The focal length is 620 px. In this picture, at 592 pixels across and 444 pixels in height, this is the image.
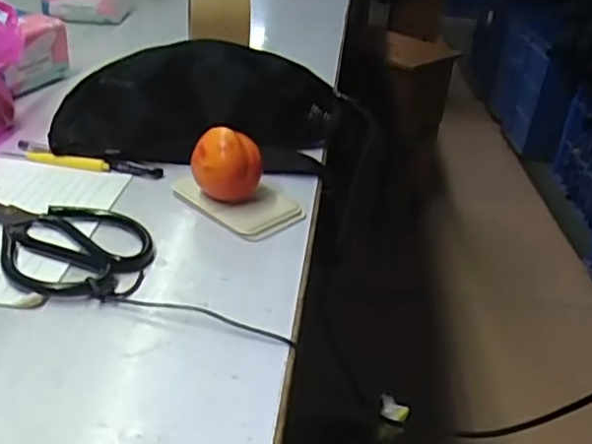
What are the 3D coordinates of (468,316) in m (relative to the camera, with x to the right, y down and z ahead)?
(0.563, 0.309, 2.034)

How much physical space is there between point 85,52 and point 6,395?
2.218 ft

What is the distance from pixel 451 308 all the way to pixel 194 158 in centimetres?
170.5

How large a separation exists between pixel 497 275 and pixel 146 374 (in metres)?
1.847

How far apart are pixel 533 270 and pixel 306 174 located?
5.265ft

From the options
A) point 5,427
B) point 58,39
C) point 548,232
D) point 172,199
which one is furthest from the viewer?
point 548,232

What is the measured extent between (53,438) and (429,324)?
186.8cm

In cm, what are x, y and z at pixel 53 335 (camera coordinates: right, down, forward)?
(-14.9, 7.0, 37.8)

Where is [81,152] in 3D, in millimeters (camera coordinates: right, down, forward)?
(-195, -63, 555)

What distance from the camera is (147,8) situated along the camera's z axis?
1045mm

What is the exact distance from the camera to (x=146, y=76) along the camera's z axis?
0.563m

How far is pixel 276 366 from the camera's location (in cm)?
36.7

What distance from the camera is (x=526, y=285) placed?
1.990 metres

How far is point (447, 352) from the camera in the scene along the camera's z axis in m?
2.032

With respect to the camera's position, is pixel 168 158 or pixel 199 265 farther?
pixel 168 158

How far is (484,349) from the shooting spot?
1981 millimetres

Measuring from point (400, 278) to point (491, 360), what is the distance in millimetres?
396

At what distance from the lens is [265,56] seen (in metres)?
0.600

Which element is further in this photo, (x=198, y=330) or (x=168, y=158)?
(x=168, y=158)

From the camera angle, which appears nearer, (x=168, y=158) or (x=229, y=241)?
(x=229, y=241)

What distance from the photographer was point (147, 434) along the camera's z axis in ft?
1.054

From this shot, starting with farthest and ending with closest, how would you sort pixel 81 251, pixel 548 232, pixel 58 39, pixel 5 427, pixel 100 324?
pixel 548 232, pixel 58 39, pixel 81 251, pixel 100 324, pixel 5 427

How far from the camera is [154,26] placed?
1032 millimetres
